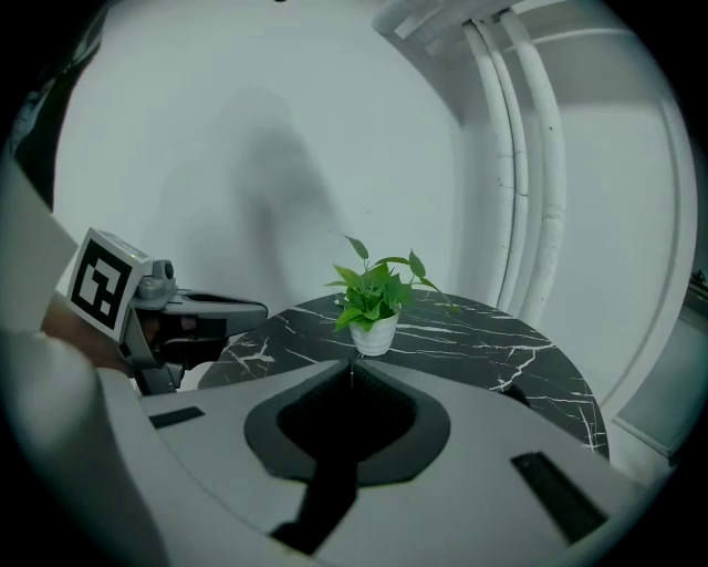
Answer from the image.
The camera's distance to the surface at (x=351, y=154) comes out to 49.0 cm.
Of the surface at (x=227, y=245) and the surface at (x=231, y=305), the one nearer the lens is the surface at (x=231, y=305).
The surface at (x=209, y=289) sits 40.9 cm from the camera.
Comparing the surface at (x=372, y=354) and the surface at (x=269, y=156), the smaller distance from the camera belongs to the surface at (x=372, y=354).
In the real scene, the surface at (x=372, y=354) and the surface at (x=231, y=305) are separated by 26.4 cm, point to point.
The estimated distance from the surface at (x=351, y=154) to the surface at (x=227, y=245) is 49.1 cm.
